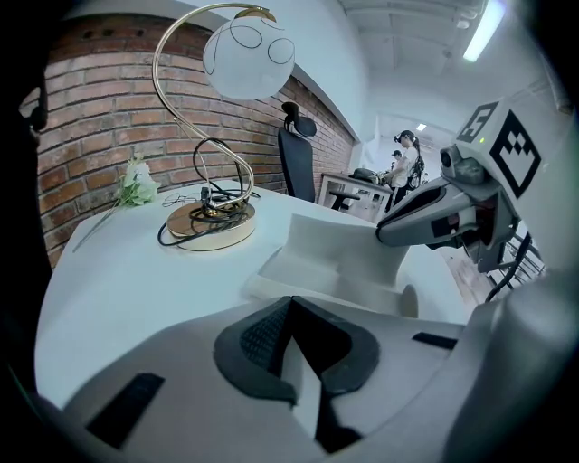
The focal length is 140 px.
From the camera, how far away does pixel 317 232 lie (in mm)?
166

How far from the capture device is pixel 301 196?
803mm

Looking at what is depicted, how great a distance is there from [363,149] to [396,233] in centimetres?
313.4

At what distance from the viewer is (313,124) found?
2.582ft

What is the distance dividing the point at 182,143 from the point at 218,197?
43.7 centimetres

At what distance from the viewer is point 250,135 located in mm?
630

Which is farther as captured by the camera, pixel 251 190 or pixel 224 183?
pixel 224 183

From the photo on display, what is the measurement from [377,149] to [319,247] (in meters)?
4.448

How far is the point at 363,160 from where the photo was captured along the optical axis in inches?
102.90

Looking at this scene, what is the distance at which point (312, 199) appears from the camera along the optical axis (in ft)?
3.348

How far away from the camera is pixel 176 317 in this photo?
3.33 inches

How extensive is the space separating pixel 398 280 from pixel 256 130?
870mm

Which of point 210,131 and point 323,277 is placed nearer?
point 323,277

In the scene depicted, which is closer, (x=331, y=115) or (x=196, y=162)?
(x=196, y=162)

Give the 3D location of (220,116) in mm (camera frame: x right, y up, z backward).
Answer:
(-323, 510, -461)

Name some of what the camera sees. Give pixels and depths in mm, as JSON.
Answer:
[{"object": "case", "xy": [335, 257], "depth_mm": 162}]

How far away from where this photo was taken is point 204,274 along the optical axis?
0.133m

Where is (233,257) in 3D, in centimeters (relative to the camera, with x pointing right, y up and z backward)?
(-7.5, -3.5, -16.4)
